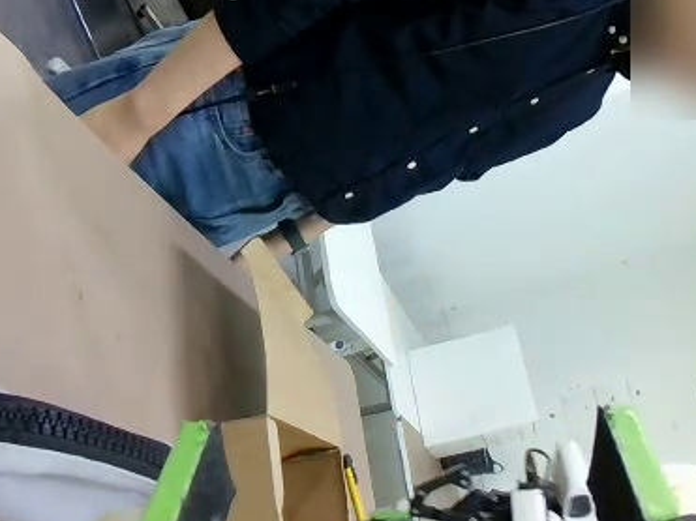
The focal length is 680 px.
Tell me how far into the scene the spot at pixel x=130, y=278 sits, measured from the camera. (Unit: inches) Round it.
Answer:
24 in.
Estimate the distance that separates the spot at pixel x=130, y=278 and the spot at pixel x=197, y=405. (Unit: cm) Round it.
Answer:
15 cm.
